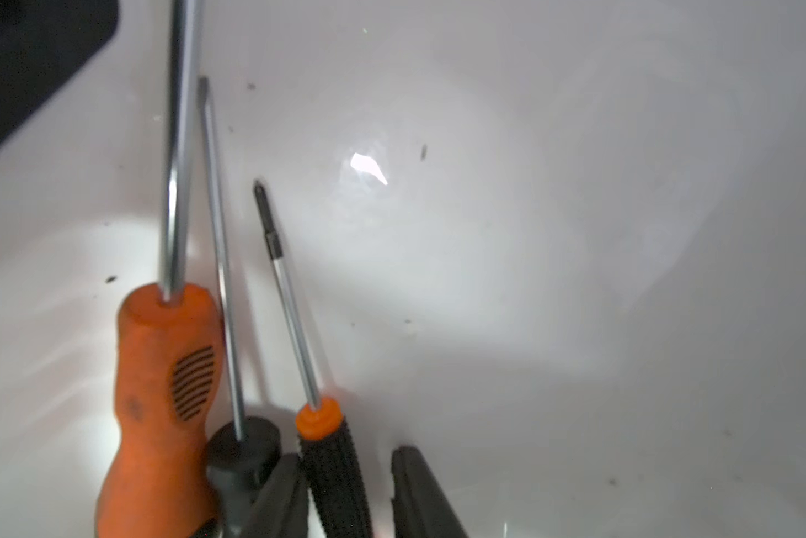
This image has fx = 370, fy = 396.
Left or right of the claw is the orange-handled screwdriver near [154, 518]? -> Left, judging by the image.
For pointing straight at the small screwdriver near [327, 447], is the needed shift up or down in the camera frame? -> Up from the camera's view.
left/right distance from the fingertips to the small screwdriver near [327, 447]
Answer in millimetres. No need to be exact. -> Maybe 5 millimeters left.
